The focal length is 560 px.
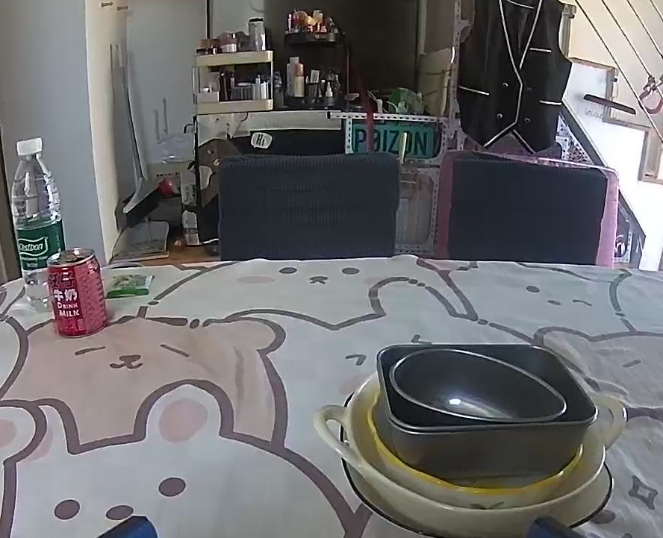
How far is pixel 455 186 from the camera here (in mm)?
1279

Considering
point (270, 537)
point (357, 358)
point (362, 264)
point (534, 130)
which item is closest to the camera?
point (270, 537)

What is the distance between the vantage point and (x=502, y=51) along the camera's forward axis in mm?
2034

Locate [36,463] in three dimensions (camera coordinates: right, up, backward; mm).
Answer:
(-246, -148, -396)

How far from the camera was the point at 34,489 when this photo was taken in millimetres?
366

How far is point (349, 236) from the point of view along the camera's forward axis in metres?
1.216

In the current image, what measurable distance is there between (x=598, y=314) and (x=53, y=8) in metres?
2.205

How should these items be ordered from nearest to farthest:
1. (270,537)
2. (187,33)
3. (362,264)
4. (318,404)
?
1. (270,537)
2. (318,404)
3. (362,264)
4. (187,33)

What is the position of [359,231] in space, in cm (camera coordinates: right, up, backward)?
(6.0, 8.2, -121.5)

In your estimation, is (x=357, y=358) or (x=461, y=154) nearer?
(x=357, y=358)

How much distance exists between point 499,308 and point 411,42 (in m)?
2.163

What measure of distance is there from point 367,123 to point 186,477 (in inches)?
77.22

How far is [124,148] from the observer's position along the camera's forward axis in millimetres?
2492

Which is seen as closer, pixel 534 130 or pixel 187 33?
pixel 534 130

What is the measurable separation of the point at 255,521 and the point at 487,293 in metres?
0.488

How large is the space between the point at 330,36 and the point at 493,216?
4.215 feet

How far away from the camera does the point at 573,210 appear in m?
1.260

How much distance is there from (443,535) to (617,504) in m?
0.163

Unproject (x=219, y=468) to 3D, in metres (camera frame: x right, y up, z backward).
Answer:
(-0.086, -0.149, -0.399)

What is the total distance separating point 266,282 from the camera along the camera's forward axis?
75.3cm

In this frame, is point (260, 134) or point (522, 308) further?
point (260, 134)

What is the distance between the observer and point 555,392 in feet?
1.097

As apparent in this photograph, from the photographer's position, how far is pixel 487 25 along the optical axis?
2003 mm
